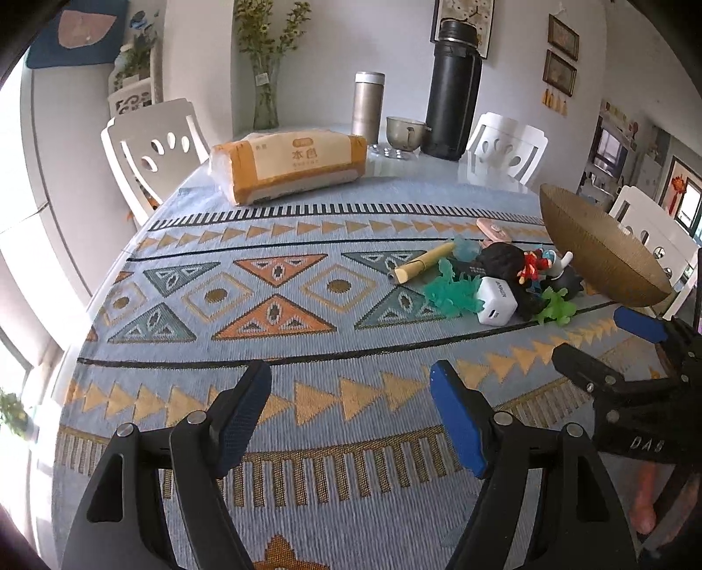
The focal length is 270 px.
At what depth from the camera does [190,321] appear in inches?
6.84

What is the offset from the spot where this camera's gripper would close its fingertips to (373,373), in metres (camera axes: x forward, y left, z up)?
(0.028, -0.016, -0.014)

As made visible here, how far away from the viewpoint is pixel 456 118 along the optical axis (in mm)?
502

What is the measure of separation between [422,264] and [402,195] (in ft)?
0.612

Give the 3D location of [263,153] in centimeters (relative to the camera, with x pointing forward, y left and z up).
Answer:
(27.3, 9.9, 16.2)

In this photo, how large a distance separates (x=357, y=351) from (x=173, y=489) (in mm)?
141

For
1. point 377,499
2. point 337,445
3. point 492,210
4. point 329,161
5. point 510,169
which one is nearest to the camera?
point 377,499

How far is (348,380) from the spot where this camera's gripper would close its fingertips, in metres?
0.029

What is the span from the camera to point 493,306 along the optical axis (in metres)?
0.179

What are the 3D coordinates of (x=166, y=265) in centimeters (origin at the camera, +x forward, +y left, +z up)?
(21.7, 17.5, 2.6)

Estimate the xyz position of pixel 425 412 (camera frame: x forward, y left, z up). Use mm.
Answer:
(140, -44, -69)

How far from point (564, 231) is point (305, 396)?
1.043 ft

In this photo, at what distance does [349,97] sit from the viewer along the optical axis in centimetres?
79.4

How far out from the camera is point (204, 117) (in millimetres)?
622

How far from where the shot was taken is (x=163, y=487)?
8.8 centimetres

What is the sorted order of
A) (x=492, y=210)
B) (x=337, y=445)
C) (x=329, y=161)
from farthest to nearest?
(x=492, y=210)
(x=329, y=161)
(x=337, y=445)

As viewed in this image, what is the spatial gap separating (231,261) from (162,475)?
0.184 m

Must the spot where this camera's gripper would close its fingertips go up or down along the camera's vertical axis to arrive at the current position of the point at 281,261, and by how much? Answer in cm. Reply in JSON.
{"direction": "up", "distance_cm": 6.2}

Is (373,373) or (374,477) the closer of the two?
(374,477)

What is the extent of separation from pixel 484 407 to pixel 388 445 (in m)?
0.069

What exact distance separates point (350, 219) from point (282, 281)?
0.408 ft

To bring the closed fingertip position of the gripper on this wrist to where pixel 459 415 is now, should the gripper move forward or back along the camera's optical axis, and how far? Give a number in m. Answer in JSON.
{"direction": "back", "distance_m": 0.051}

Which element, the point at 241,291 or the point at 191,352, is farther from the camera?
the point at 241,291

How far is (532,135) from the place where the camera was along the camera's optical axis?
23.16 inches

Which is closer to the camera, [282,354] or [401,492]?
[401,492]

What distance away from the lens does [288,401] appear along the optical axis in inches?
5.52

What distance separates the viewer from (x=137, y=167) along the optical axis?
1.326ft
